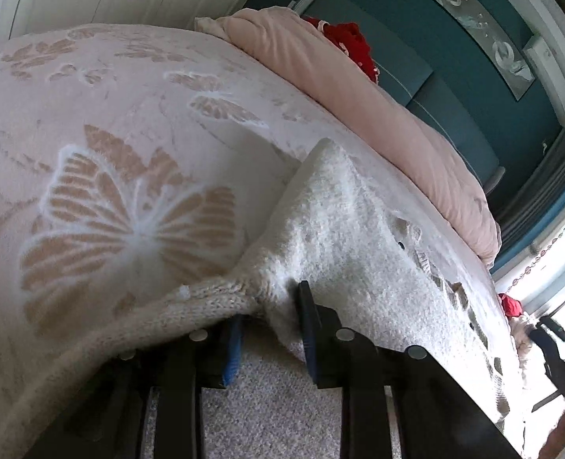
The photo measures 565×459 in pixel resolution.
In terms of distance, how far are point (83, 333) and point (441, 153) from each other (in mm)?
1187

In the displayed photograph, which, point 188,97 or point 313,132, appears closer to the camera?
point 188,97

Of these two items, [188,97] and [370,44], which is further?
[370,44]

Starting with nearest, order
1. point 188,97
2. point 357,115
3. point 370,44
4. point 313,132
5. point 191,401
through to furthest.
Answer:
point 191,401
point 188,97
point 313,132
point 357,115
point 370,44

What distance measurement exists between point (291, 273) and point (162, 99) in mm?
180

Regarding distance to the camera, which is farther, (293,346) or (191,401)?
(293,346)

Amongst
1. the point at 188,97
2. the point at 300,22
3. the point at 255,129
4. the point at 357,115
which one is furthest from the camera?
the point at 300,22

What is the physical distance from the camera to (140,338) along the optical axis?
6.6 centimetres

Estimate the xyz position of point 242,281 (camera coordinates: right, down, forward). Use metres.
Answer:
(-0.018, 0.023, 0.106)

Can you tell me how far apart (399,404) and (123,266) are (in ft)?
0.362

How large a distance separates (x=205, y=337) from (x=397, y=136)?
771mm

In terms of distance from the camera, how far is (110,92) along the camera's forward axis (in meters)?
0.133

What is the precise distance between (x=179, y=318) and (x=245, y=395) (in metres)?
0.043

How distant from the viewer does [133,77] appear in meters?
0.165

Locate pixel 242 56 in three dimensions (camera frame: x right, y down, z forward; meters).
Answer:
(-0.096, -0.447, 0.503)

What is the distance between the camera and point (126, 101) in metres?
0.139

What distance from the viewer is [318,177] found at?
20.9 cm

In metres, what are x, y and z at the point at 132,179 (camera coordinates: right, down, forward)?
(-0.079, -0.027, 0.108)

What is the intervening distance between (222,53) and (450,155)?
3.760ft

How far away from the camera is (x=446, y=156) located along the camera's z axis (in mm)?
949

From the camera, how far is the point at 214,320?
8.7 centimetres

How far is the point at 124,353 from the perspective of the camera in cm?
6.1

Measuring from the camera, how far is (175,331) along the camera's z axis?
0.075 m
